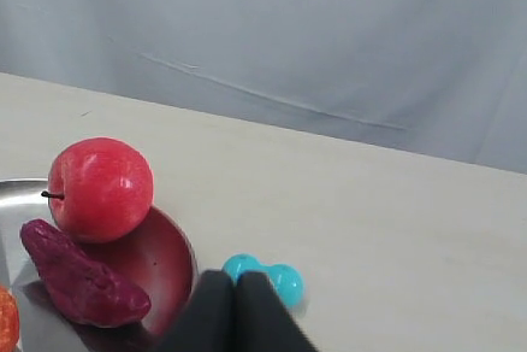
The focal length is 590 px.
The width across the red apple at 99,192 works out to 8.0 cm.
